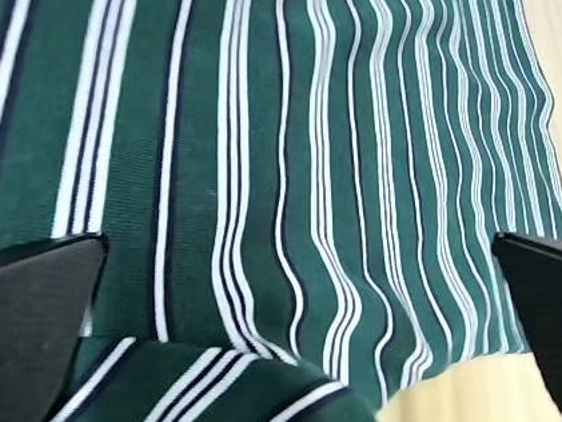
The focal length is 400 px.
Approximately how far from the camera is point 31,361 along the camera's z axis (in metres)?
0.071

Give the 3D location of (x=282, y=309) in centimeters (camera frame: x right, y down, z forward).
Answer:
(0.1, 3.0, 12.6)

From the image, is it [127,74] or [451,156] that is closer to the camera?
[127,74]

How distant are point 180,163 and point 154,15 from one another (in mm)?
48

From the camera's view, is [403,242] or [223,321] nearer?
[223,321]

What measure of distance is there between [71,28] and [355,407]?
0.403 feet

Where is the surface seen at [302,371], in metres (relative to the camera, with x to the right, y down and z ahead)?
(0.005, 0.036, 0.092)

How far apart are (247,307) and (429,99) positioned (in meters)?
0.147

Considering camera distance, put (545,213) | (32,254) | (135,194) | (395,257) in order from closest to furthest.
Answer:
(32,254) < (135,194) < (395,257) < (545,213)

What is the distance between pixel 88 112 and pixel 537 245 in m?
0.113

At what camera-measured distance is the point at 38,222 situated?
101mm

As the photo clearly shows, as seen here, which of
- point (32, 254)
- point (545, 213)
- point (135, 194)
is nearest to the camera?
point (32, 254)

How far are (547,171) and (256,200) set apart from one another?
0.235m

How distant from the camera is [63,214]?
0.343ft

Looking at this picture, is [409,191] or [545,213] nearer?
[409,191]

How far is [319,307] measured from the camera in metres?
0.132

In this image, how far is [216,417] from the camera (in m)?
0.093

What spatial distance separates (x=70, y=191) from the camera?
106mm

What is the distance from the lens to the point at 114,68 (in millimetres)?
119

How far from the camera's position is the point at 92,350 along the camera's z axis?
95mm

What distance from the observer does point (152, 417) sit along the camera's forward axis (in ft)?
0.302

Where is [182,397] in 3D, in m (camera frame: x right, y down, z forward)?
(-0.022, 0.042, 0.094)

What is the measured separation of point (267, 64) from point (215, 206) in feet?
0.193
